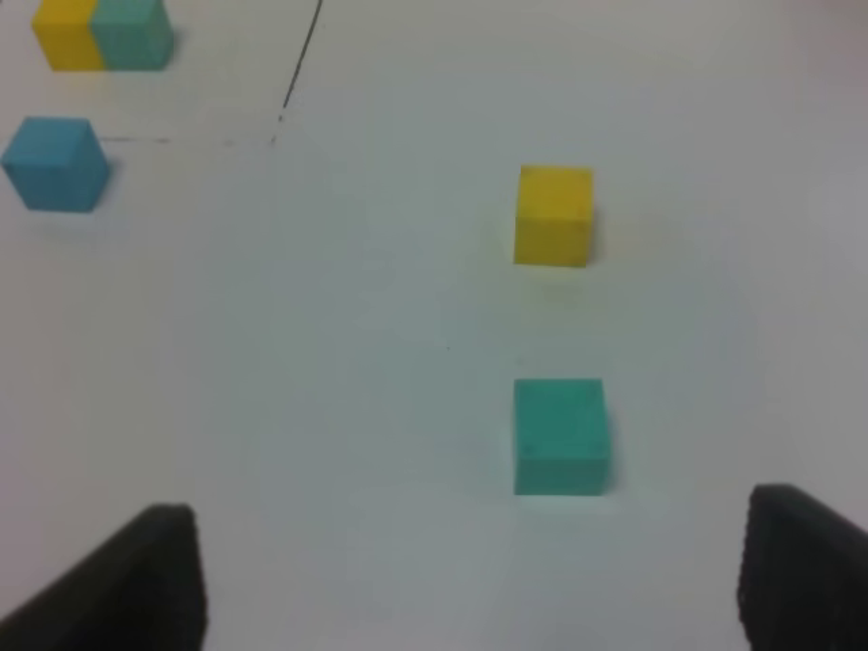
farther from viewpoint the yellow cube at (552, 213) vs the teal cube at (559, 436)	the yellow cube
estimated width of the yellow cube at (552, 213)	1.6 inches
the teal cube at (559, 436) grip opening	1.7 inches
